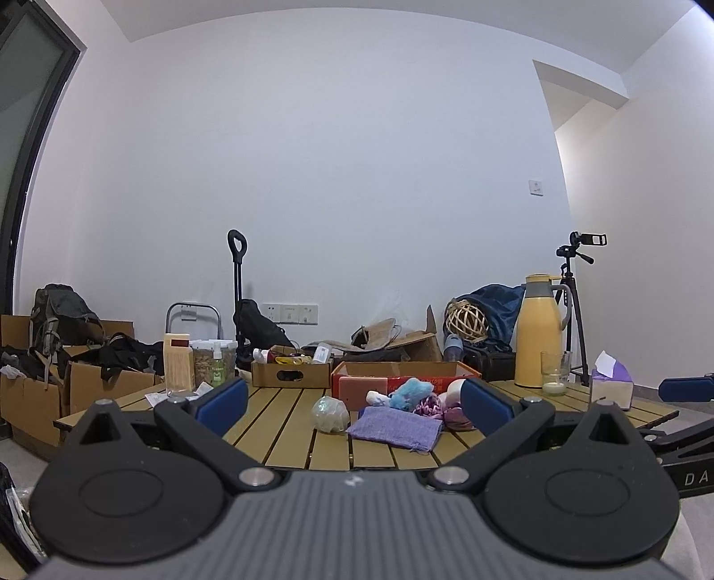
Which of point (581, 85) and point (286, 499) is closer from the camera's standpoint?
point (286, 499)

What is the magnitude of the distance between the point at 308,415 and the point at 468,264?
1146 mm

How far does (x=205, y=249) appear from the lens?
146.1 cm

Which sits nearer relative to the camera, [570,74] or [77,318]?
[77,318]

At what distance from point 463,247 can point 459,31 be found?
4.978 ft

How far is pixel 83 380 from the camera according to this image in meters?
0.797

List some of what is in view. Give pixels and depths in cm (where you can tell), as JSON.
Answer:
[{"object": "purple cloth", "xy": [395, 426], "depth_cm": 48.0}, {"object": "red cardboard box", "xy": [402, 379]}, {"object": "small cardboard box", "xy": [290, 374], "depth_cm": 85.9}, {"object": "pale mesh ball", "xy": [330, 413]}, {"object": "wooden slat table", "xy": [290, 428], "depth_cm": 53.7}, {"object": "carton", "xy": [179, 366], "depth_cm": 72.7}]

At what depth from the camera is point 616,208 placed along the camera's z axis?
1976 mm

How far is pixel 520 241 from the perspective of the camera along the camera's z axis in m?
1.523

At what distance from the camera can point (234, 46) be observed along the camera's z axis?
1.515 m

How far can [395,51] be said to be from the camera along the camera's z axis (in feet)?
5.111

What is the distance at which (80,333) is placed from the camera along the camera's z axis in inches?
46.84

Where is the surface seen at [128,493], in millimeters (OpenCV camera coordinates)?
(-43, 37, 44)

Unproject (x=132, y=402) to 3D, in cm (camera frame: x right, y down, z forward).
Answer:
(-48.2, 22.5, 57.8)

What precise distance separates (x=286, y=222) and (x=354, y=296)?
0.460m

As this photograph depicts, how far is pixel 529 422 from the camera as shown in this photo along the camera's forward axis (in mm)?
81

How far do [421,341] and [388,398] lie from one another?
53.2cm
